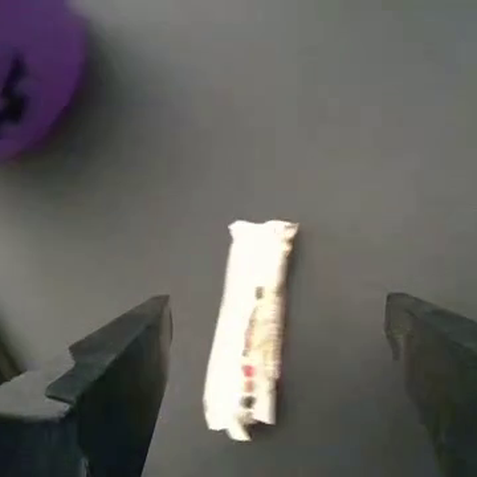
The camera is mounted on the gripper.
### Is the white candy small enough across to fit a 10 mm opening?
nope

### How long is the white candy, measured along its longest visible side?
about 78 mm

